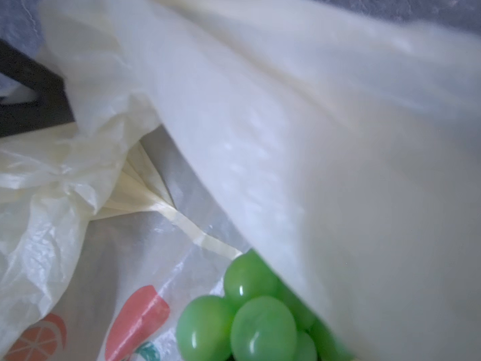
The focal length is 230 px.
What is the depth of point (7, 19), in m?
0.186
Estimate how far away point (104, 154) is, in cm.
10.1
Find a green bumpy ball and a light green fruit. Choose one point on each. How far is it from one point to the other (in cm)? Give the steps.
Green bumpy ball: at (264, 328), depth ~ 6.1 cm
Light green fruit: at (327, 350), depth ~ 7.9 cm
Difference across the image ~ 2.7 cm
Depth difference = 7.9 - 6.1 = 1.8 cm
Straight-line distance = sqrt(difference across the image**2 + depth difference**2) = sqrt(2.7**2 + 1.8**2) = 3.2 cm
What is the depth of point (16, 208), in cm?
10.3
